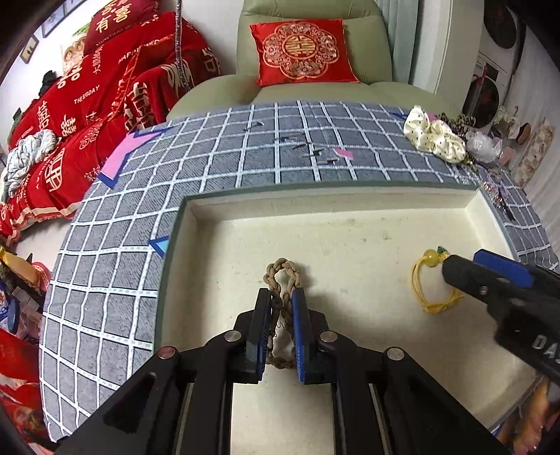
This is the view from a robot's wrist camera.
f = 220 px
Work out which of the spot at 289,242 and the spot at 303,61 is closer to the camera. Answer in a sentence. -> I'd say the spot at 289,242.
If you stretched a string from the spot at 276,239 straight to the spot at 100,267, how long would it be? Roughly is fine. Answer in a sentence. -> I'd say 18 centimeters.
Estimate the distance from the camera to the spot at 382,211. Roughly is fine. Tell me briefly. -> Roughly 18 centimeters.
What's the distance from my viewpoint to the spot at 376,247? Roughly is fine. Tell me briefly. -> 16 centimeters.
Calculate the distance from the spot at 376,247 to the spot at 382,211. Roughly is fine. Answer in a sentence. -> They're about 4 centimeters apart.
The spot at 276,239 is how far from the camera? Roughly is fine. Tell me briefly. -> Looks like 17 centimeters.
Depth reading at the spot at 232,220? Roughly is fine. Answer in a sentence. -> That's 18 centimeters.
From this vantage point, how far off is the spot at 100,267? Roughly is fine. Tell me briefly. -> 16 centimeters from the camera.
